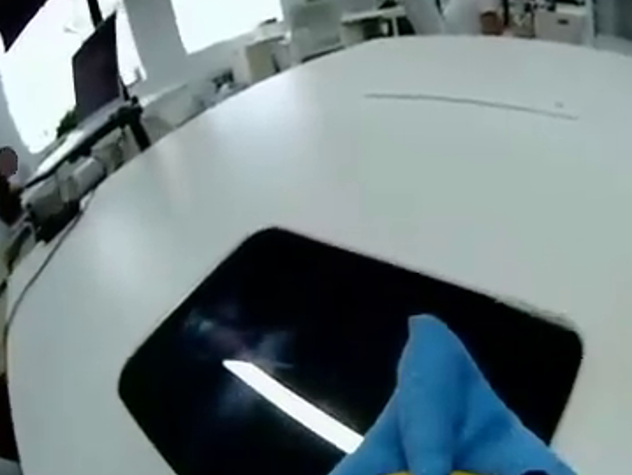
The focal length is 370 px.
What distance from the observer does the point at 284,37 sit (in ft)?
12.111

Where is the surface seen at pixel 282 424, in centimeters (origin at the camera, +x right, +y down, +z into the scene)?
(-1.8, 7.9, 14.7)

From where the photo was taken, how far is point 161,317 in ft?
0.807

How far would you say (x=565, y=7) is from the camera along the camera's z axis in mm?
1896

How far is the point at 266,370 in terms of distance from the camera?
174 millimetres

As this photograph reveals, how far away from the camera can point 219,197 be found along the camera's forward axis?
0.367m

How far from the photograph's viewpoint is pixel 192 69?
4504mm

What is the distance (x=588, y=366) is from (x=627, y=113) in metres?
0.384

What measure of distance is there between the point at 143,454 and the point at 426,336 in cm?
16.1

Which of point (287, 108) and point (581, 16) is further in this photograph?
point (581, 16)

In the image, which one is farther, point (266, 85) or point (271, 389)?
point (266, 85)

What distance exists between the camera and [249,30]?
15.343 ft

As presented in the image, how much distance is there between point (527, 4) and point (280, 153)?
2.737m

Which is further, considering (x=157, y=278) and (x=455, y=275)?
(x=157, y=278)

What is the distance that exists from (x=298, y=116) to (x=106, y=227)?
300 mm

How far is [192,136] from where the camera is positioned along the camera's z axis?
0.651m

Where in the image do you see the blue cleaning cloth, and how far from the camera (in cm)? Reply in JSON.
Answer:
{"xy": [444, 417], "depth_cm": 9.9}

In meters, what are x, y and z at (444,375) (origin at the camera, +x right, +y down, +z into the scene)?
(0.041, 0.045, 0.110)
